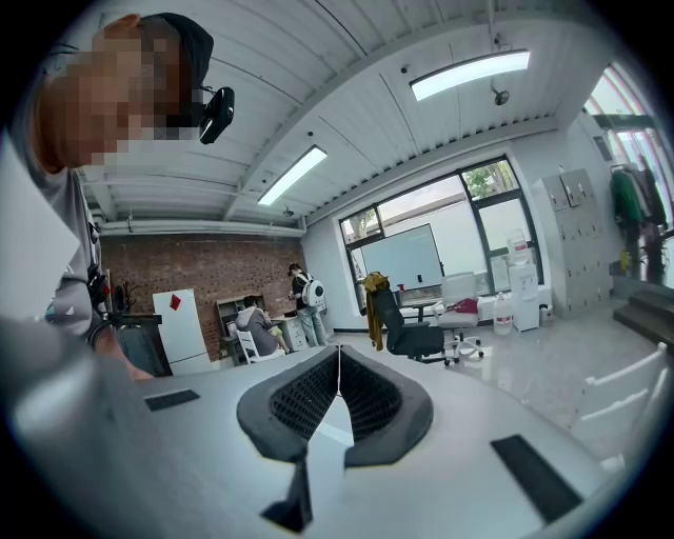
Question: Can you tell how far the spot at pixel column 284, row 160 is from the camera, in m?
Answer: The spot at pixel column 284, row 160 sits about 1.755 meters away.

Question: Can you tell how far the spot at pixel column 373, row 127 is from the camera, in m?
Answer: The spot at pixel column 373, row 127 sits about 1.490 meters away.

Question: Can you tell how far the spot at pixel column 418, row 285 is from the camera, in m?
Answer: The spot at pixel column 418, row 285 sits about 2.151 meters away.

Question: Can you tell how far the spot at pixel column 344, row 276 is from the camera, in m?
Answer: The spot at pixel column 344, row 276 sits about 3.343 meters away.

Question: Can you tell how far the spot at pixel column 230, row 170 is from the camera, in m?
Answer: The spot at pixel column 230, row 170 sits about 1.598 meters away.

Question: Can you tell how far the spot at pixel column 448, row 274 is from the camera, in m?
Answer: The spot at pixel column 448, row 274 sits about 2.394 meters away.

